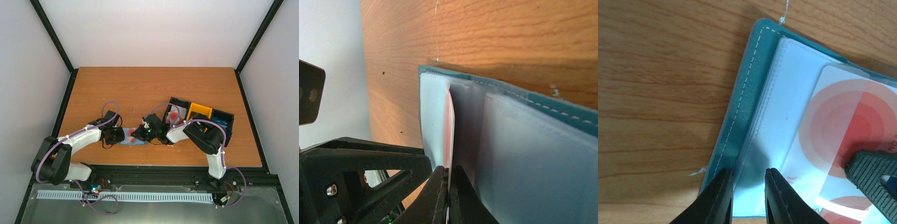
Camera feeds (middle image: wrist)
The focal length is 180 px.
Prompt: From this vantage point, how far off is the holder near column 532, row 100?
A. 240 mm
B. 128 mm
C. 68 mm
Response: C

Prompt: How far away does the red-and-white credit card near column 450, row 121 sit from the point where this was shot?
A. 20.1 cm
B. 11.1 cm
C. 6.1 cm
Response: B

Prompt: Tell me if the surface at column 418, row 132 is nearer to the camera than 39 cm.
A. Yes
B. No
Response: A

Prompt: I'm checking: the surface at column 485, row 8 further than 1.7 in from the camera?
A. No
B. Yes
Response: B

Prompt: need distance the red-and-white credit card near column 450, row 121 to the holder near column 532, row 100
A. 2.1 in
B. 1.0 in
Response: A

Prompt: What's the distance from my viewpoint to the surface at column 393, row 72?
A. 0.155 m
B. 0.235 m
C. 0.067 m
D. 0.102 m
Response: B

